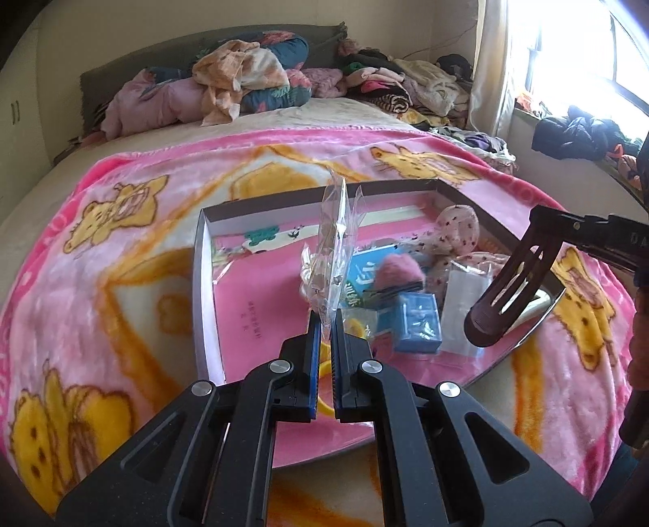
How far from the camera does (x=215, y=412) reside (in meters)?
0.061

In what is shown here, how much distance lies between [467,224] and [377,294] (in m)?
0.120

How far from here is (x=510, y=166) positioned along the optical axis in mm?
1028

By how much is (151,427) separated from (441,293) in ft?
0.649

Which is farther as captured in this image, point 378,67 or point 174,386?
point 378,67

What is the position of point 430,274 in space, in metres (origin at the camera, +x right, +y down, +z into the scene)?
(0.089, 0.013, 0.195)

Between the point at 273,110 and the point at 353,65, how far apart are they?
2.760ft

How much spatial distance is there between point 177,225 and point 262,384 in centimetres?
26.2

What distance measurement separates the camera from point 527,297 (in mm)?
118

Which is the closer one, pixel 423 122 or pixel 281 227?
pixel 281 227

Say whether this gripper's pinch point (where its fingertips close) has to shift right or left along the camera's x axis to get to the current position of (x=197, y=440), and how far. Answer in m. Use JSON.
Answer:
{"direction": "left", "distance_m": 0.033}

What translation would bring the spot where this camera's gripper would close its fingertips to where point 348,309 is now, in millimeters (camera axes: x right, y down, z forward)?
(18, 3, 51)

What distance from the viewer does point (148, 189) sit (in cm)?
33.4

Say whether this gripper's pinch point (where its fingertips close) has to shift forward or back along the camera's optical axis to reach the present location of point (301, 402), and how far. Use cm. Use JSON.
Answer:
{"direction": "back", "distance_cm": 6.3}

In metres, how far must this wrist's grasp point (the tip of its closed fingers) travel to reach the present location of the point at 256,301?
0.079

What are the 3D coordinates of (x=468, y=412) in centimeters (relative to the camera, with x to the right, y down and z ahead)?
(4.2, 4.5, 5.3)

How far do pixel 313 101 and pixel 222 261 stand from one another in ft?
3.999

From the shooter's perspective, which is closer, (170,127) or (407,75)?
(170,127)

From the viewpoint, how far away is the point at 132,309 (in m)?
0.168

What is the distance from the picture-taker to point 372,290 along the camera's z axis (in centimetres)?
18.4

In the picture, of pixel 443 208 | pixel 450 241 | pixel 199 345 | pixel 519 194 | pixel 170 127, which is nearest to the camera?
pixel 199 345

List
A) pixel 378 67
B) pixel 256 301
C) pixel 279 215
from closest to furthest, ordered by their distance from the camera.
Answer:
pixel 256 301 < pixel 279 215 < pixel 378 67

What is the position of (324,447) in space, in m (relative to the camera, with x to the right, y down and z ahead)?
(0.001, 0.106, 0.111)

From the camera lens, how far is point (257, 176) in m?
0.362

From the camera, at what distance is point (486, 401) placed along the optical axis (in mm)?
127

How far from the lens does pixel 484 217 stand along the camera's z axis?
0.251 m

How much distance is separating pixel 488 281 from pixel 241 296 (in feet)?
0.669
